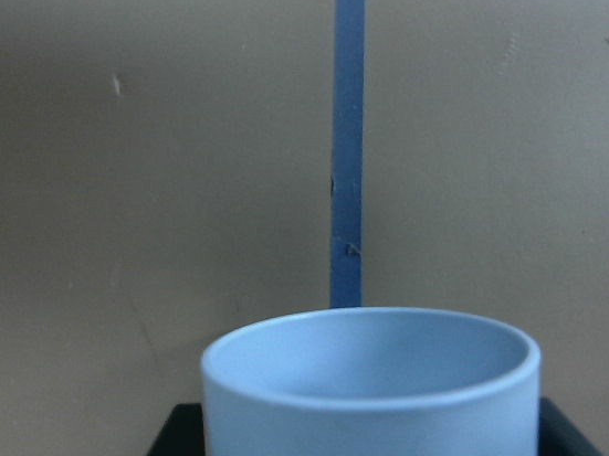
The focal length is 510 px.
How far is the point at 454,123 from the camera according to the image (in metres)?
0.172

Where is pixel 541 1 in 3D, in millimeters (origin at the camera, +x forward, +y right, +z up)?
(176, 83, 79)

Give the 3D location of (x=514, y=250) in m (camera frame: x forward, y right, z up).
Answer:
(0.172, 0.071, -0.008)

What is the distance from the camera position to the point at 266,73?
0.551ft

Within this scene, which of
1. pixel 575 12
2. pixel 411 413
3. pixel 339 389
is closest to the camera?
pixel 411 413

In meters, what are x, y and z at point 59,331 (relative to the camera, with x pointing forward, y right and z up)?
(0.159, -0.075, -0.032)

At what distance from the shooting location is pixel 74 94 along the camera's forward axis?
16.3cm

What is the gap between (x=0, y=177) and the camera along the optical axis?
0.526 ft

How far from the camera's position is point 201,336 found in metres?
0.163

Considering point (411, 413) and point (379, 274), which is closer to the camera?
point (411, 413)

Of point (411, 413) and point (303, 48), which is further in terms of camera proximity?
point (303, 48)

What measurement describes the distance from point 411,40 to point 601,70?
6.9 centimetres

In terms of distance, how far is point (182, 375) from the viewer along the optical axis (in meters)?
0.162

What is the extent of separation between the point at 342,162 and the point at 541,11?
0.089m

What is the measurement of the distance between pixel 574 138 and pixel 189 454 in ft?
0.517

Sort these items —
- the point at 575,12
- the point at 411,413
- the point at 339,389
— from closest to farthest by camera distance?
the point at 411,413
the point at 339,389
the point at 575,12

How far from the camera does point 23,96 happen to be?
162 mm

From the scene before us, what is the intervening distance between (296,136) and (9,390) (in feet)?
0.387

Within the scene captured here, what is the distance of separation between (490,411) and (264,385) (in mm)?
64

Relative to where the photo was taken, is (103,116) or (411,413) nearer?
(411,413)

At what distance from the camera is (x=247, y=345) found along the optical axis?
15.7cm

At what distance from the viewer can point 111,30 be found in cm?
16.5

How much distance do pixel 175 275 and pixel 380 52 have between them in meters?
0.100
